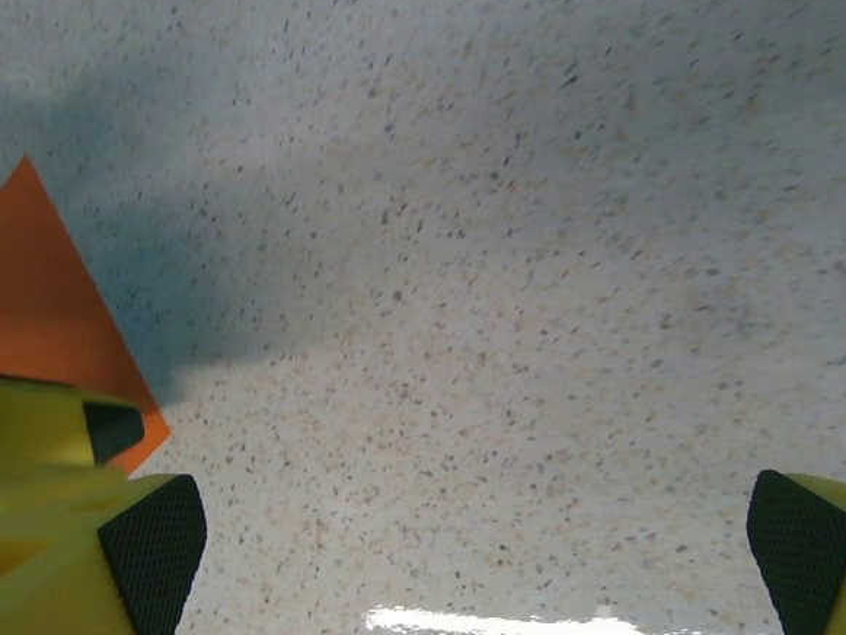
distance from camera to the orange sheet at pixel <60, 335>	29.6 cm
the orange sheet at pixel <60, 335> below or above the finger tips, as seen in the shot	above
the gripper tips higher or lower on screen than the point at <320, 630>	higher
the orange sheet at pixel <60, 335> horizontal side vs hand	left
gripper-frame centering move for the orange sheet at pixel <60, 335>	21.6 cm to the left and 8.0 cm down
